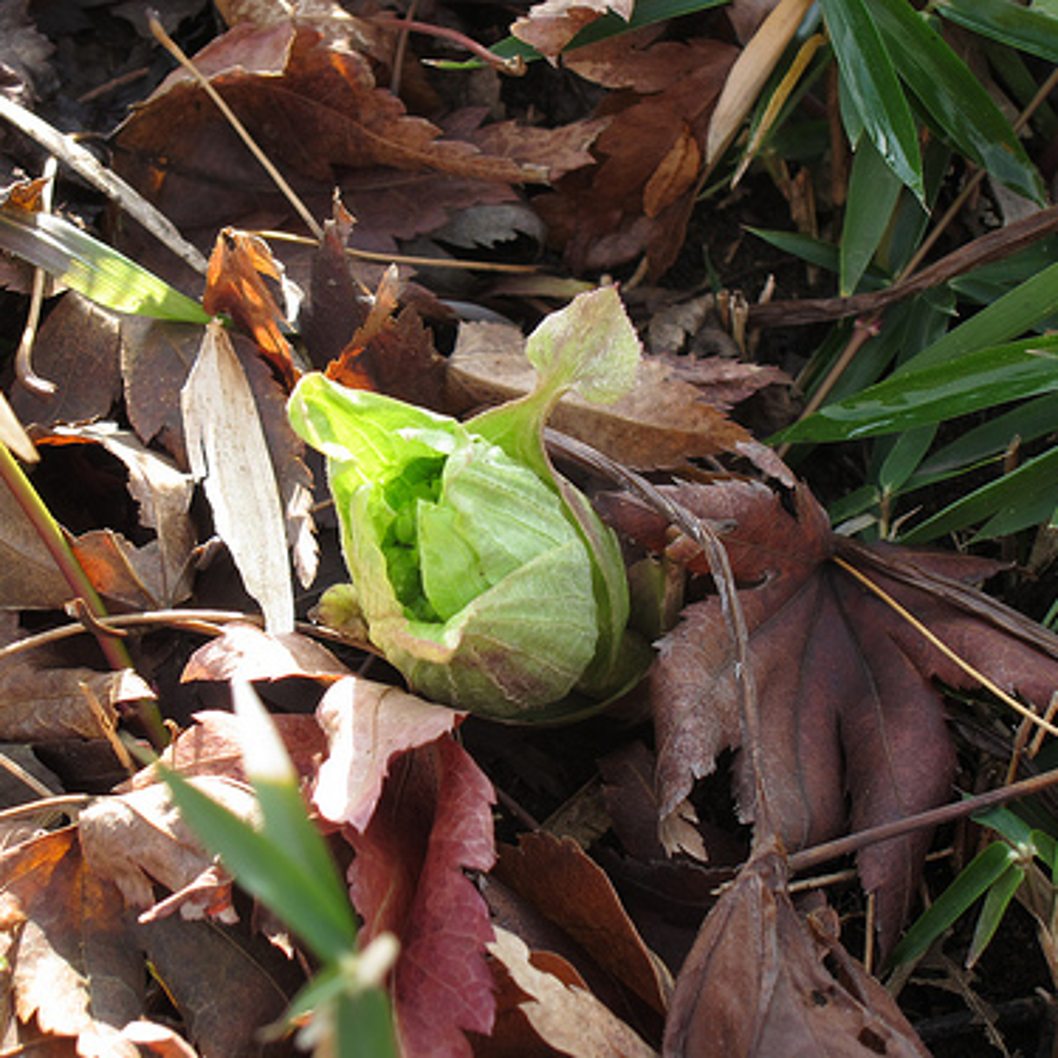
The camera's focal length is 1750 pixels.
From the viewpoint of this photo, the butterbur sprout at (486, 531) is 8.0 in away.
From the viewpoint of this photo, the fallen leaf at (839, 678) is 9.0 in away.
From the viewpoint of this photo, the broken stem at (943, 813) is 8.3 in away.
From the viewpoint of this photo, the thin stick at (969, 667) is 8.6 in away.
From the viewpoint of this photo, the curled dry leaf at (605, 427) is 9.4 in away.
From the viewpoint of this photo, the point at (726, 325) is 10.6 in away.
